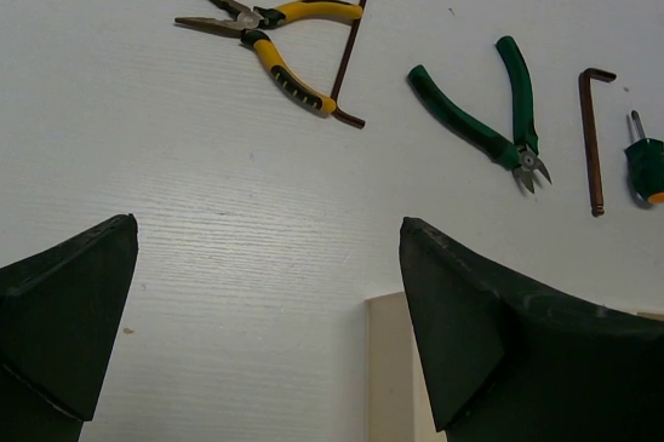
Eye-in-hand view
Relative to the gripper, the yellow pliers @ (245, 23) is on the left.
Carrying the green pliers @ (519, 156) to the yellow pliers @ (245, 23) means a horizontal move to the left in the frame.
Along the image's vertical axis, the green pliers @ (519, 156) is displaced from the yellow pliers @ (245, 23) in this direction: down.
